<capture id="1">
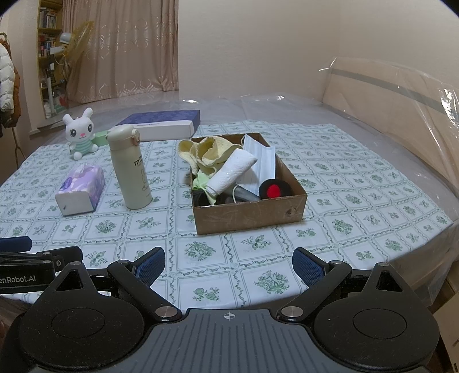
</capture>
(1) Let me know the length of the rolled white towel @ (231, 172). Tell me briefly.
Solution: 0.117 m.
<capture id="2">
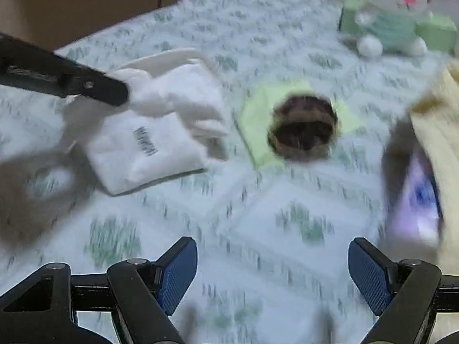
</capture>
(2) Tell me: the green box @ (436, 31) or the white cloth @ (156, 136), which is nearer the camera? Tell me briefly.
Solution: Closer: the white cloth
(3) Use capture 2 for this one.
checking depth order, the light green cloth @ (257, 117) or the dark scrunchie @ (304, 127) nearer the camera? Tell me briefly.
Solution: The dark scrunchie is nearer the lens.
